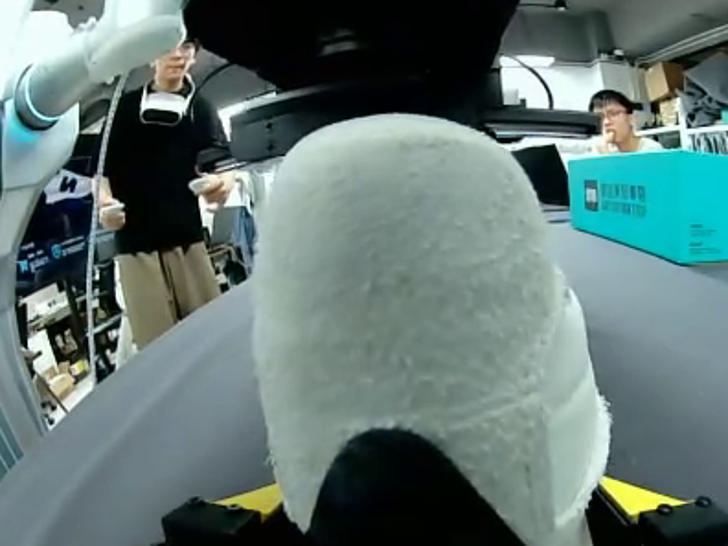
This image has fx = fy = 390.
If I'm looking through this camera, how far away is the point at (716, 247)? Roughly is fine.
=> It's 13 inches away.
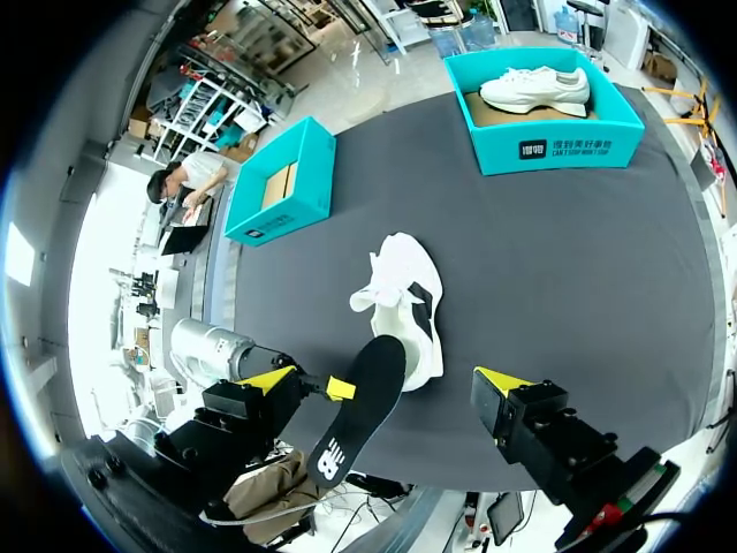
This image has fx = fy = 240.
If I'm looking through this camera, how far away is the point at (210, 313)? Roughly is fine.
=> It's 41 inches away.
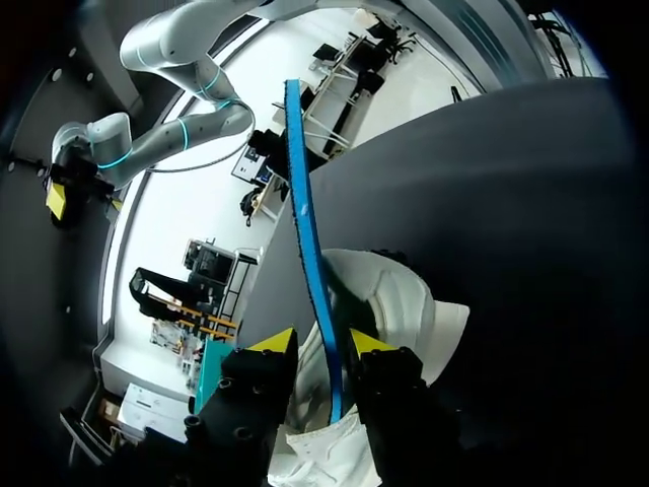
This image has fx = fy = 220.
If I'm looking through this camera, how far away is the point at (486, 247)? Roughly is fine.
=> It's 5 inches away.
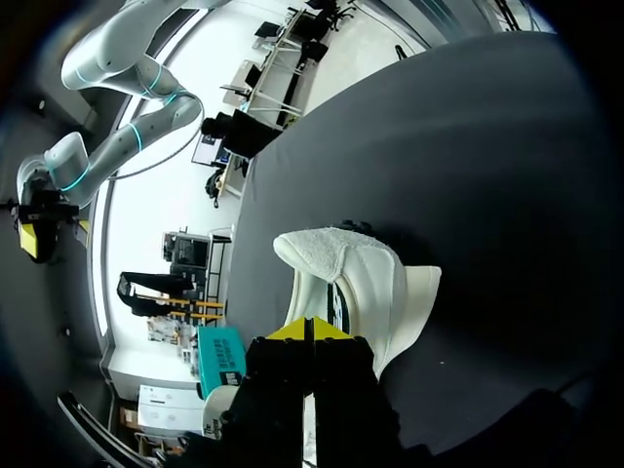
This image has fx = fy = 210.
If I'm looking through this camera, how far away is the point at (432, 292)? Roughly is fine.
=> It's 5 inches away.
